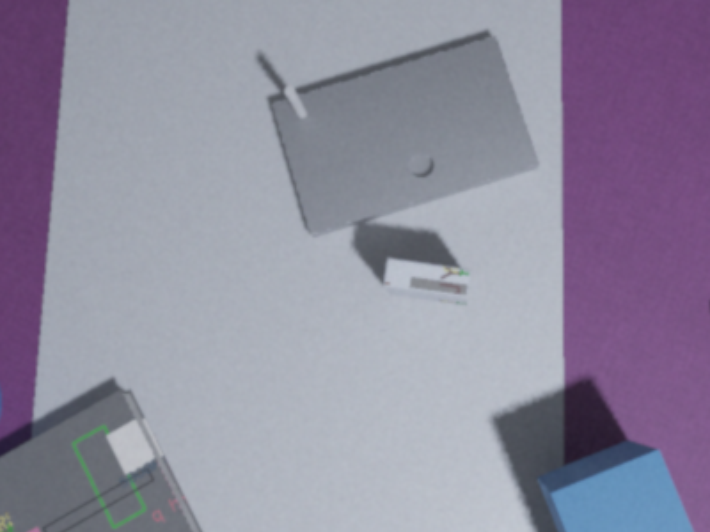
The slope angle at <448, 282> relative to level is 1 deg.
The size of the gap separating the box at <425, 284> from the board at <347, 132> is 3.1 cm.
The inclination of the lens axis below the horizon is 81 deg.
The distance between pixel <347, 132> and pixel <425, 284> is 11.2 cm.
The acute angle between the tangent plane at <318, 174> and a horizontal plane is 0 deg.
